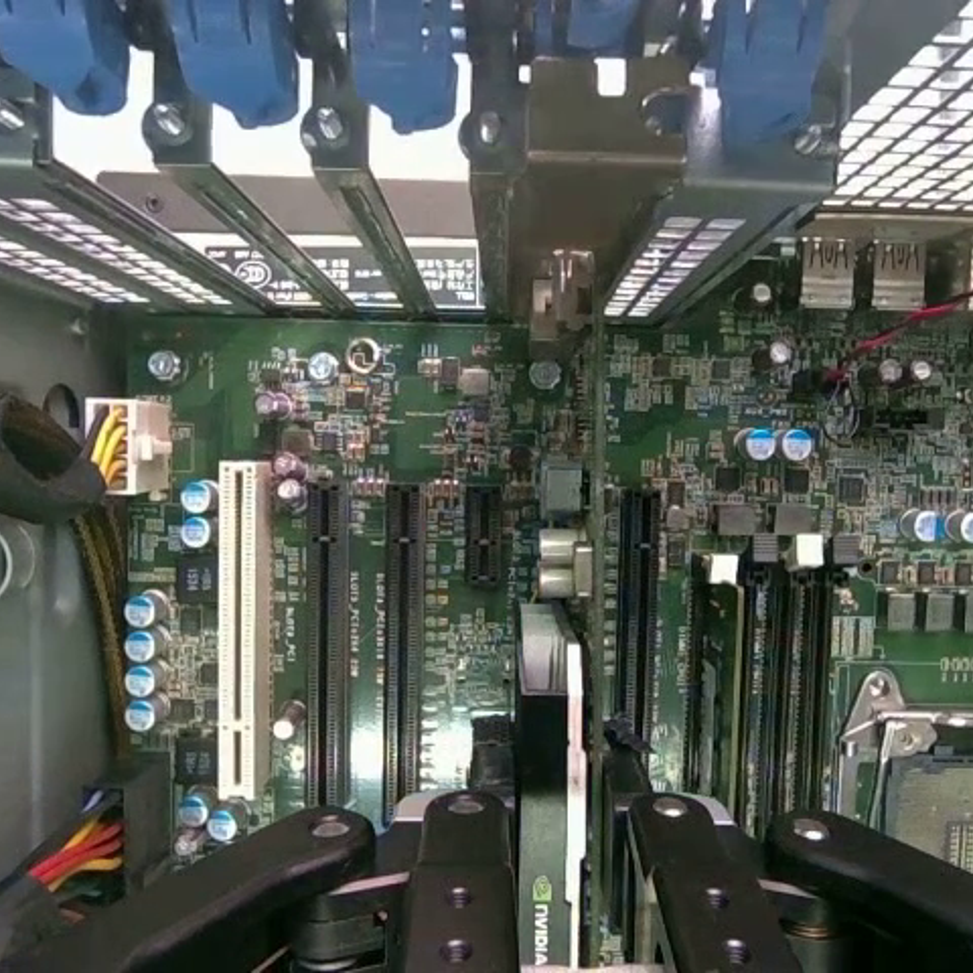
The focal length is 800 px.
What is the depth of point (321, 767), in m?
0.212
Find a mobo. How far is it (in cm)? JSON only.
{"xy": [438, 590], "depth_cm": 21.3}
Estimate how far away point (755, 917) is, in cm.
8.0
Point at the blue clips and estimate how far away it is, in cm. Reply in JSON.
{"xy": [236, 49], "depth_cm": 8.7}
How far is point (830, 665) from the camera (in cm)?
21.3
